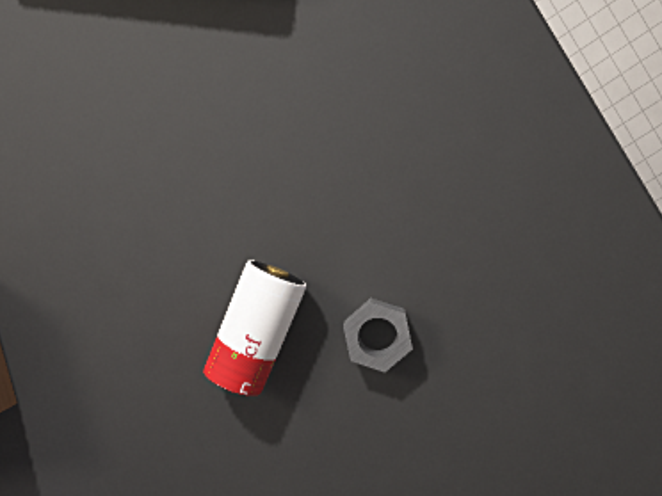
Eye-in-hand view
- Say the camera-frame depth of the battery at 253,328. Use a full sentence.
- The range from the camera to the battery at 253,328 is 25.5 cm.
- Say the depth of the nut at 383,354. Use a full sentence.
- The range from the camera to the nut at 383,354 is 26.8 cm.
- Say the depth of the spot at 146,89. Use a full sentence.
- The range from the camera to the spot at 146,89 is 27.9 cm.
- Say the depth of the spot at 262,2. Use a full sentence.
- The range from the camera to the spot at 262,2 is 27.4 cm.
